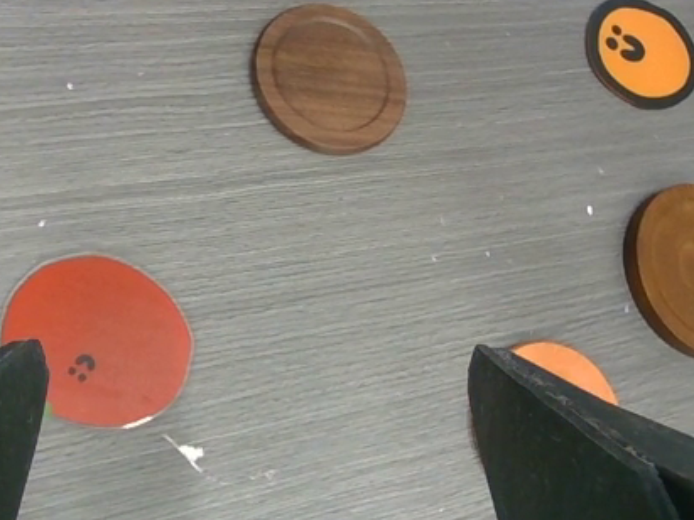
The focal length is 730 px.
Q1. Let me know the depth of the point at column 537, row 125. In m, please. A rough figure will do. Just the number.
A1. 0.46

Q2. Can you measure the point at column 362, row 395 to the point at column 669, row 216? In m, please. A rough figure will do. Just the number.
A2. 0.23

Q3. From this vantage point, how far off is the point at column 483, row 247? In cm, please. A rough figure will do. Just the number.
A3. 42

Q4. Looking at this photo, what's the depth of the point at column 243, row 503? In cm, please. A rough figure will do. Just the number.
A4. 33

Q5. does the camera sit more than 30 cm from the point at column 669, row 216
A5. yep

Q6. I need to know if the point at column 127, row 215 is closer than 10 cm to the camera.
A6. nope

